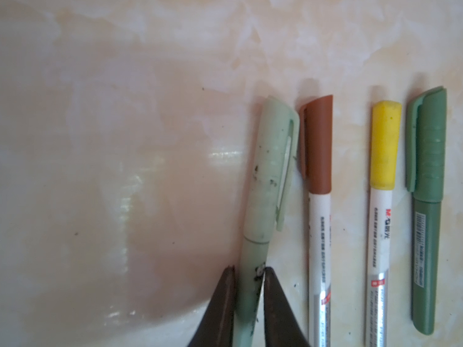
Suppose the photo fades out column by column, beginning on the right. Is the brown-capped pen seen at 319,220 gone before the middle of the picture?
Answer: yes
Which direction, right or left, is a sideways-moving arm going if it passes over the yellow-capped pen seen at 379,220 before the pale green pen seen at 266,185?
Answer: left
After a horizontal flip of the picture, would the pale green pen seen at 266,185 sit further to the left or right than the yellow-capped pen seen at 379,220?
Answer: right
If the brown-capped pen seen at 319,220 is to end up where the dark green pen seen at 425,234 is now, must it go right or left in the camera view?
Answer: right
Reading the photo right to left like a line of Arabic text, do you come to the dark green pen seen at 425,234 after or before the photo's centre?
Answer: before
